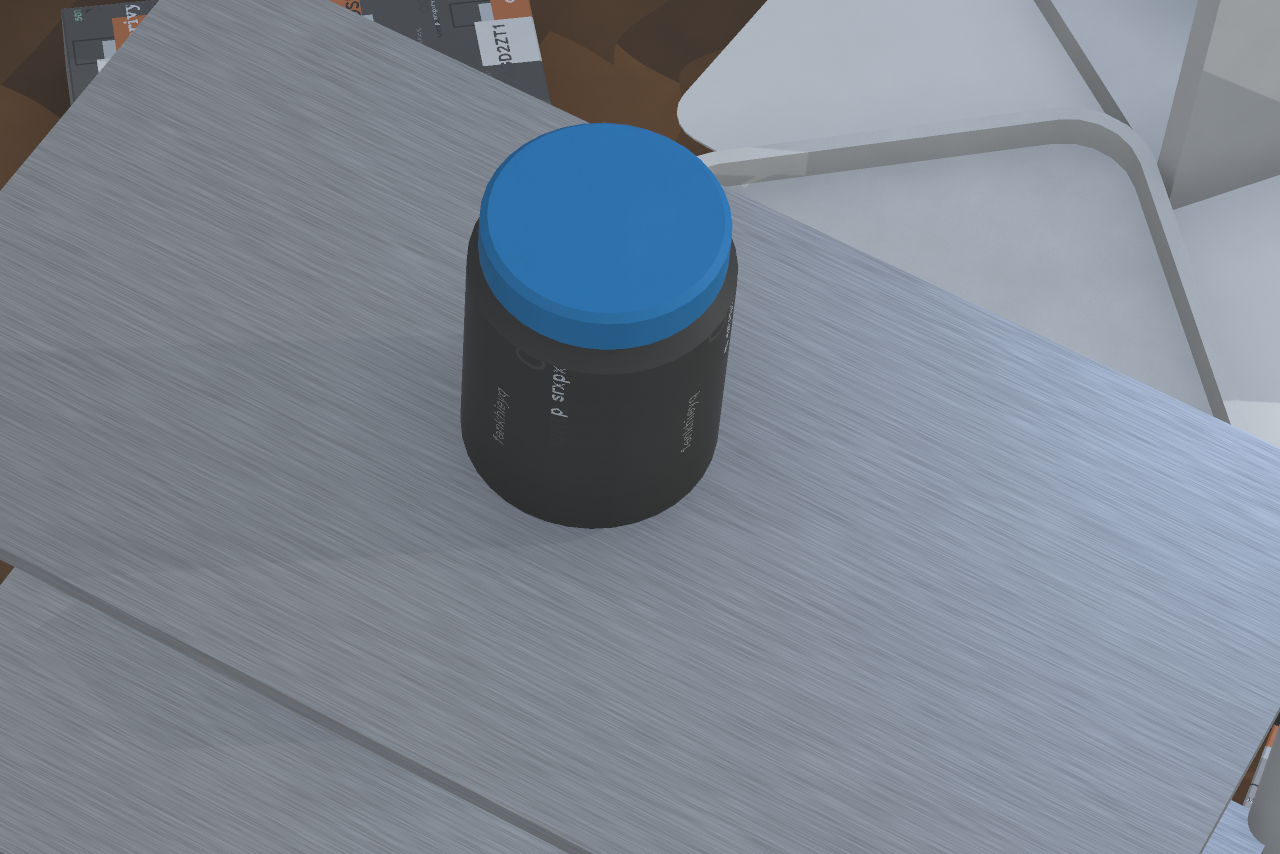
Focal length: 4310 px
How far into the scene is the jar at (597, 325), counting from the camera in centimeters? Just the number.
109
Estimate depth: the point at (518, 636). Use centimeters. Just the number.
115
What distance separates the point at (73, 256) from the camera in centimeters? Just the number.
121
Give me the depth of the point at (1249, 587). Use centimeters. Just the number.
117
depth of the point at (187, 333)
Use centimeters. Just the number.
120
The point at (762, 276) is how far from the camera in centimeters? Just the number.
122
How far would I have to move to get from the jar at (597, 325) to the point at (73, 256) in a straight line in centimeters? Just the number.
19
